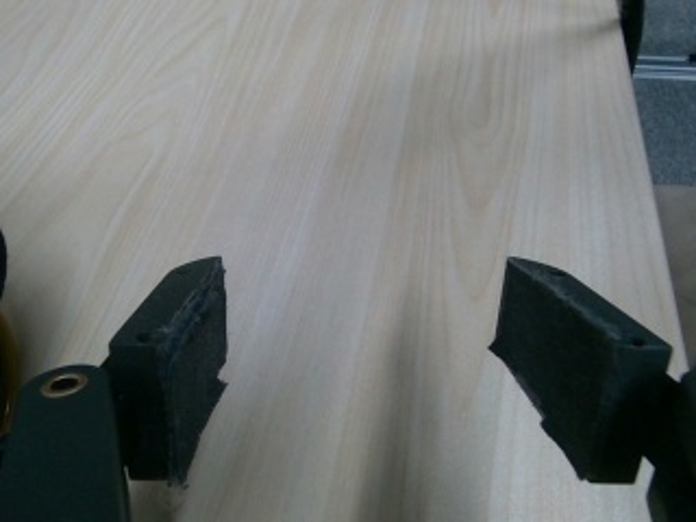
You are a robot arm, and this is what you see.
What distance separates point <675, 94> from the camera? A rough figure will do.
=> 123 centimeters
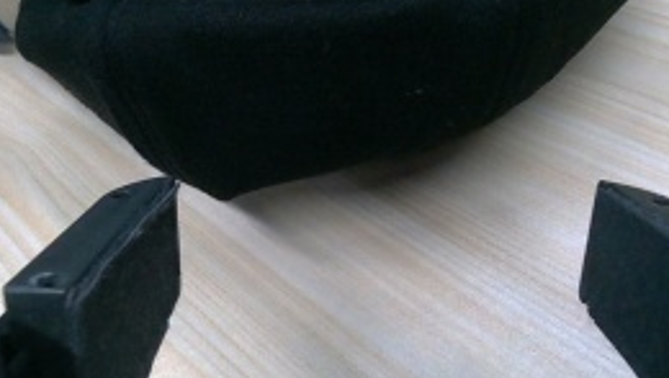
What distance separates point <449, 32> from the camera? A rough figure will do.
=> 13 centimeters
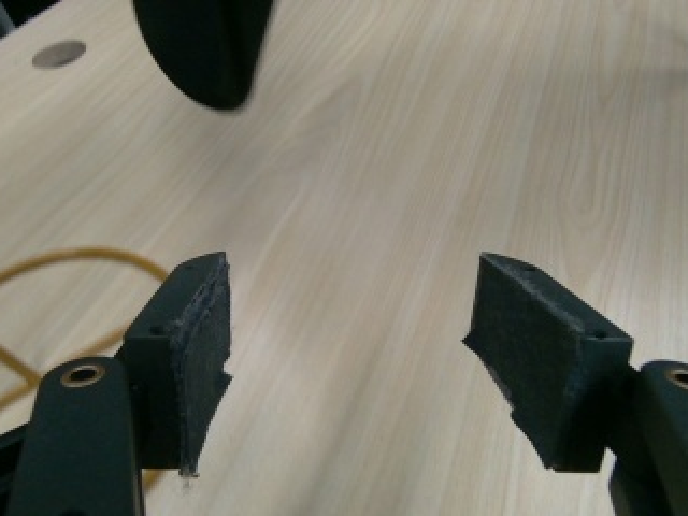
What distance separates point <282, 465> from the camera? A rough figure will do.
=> 19 centimeters
